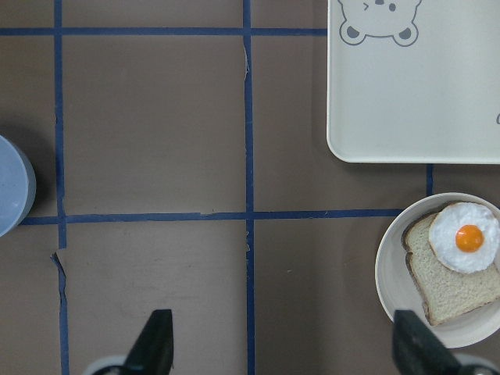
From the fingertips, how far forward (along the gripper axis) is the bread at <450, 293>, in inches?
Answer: 11.7
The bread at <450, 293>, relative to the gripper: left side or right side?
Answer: right
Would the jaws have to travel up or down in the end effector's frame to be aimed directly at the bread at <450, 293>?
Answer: down
